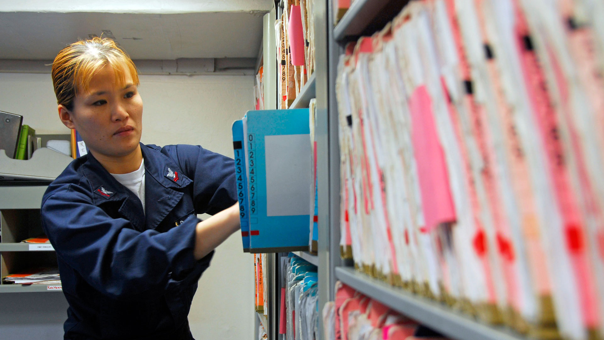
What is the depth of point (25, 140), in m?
2.305
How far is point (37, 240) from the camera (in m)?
2.227
